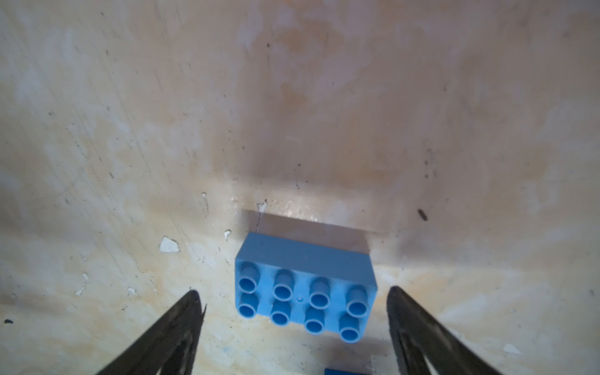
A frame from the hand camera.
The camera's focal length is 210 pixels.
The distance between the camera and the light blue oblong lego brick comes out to 0.10 metres.
